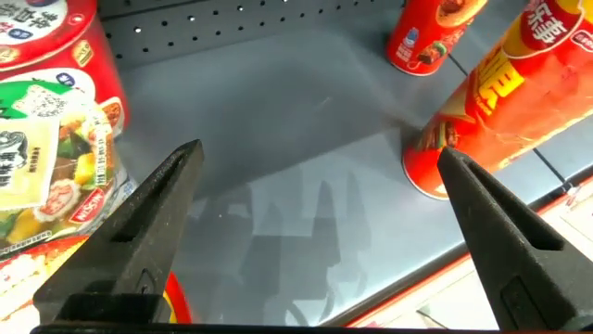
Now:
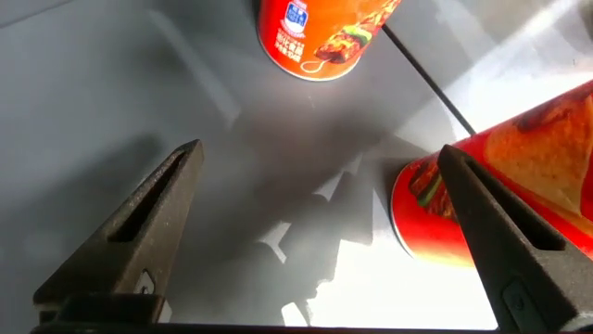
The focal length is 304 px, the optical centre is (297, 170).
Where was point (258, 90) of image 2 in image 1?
[383, 74]
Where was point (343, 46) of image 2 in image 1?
[431, 53]
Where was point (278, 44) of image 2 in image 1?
[398, 52]
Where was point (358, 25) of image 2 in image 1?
[441, 41]
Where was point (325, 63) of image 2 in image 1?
[420, 63]
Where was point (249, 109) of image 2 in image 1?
[378, 80]
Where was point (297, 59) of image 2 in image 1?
[406, 60]
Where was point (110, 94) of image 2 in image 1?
[317, 62]
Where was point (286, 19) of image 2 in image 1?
[406, 37]
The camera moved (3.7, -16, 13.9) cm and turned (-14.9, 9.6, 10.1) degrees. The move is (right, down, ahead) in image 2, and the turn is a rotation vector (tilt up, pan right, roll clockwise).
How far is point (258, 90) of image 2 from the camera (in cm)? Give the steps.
Same point in image 1: (383, 74)
Lens distortion: small
Corrected for the turn = (383, 74) rotated by (14.9, -9.6, -10.1) degrees = (310, -29)
Shift in y = -29 − 90 = -119 px
Pixels from centre = -29 − 170 = -199 px
Depth = (focal length × move down − pixels from centre × move ahead) ÷ shift = (304 × (-16) − (-199) × 13.9) ÷ (-119) = (-4864 − (-2766.1)) ÷ (-119) = -2097.9 ÷ (-119) = 17.6 cm
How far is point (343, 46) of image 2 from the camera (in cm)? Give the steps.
Same point in image 1: (431, 53)
Lens distortion: small
Corrected for the turn = (431, 53) rotated by (14.9, -9.6, -10.1) degrees = (358, -61)
Shift in y = -61 − 46 = -107 px
Pixels from centre = -61 − 170 = -231 px
Depth = (focal length × move down − pixels from centre × move ahead) ÷ shift = (304 × (-16) − (-231) × 13.9) ÷ (-107) = (-4864 − (-3210.9)) ÷ (-107) = -1653.1 ÷ (-107) = 15.4 cm
